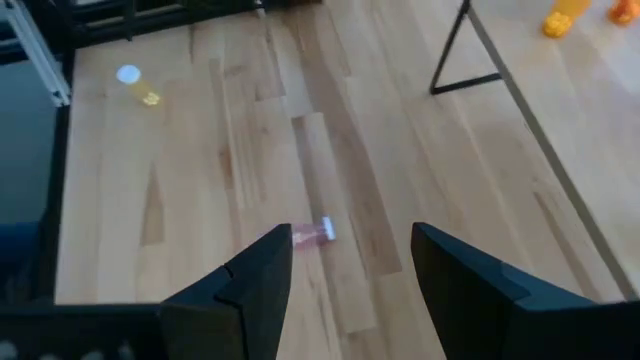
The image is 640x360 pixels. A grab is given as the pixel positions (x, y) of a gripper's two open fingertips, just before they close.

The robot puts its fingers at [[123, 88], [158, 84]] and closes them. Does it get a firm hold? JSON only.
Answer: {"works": true}

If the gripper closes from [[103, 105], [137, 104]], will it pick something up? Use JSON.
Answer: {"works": false, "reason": "slips"}

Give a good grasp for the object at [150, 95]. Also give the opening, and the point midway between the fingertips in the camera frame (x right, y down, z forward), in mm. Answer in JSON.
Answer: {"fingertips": [[125, 97], [153, 76]], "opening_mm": 46, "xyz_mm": [-257, -129, 443]}

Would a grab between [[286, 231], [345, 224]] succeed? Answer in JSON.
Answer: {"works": true}

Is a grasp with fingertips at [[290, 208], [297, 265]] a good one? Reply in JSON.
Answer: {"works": false, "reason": "misses"}

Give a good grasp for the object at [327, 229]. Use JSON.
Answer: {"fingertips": [[291, 248], [340, 214]]}

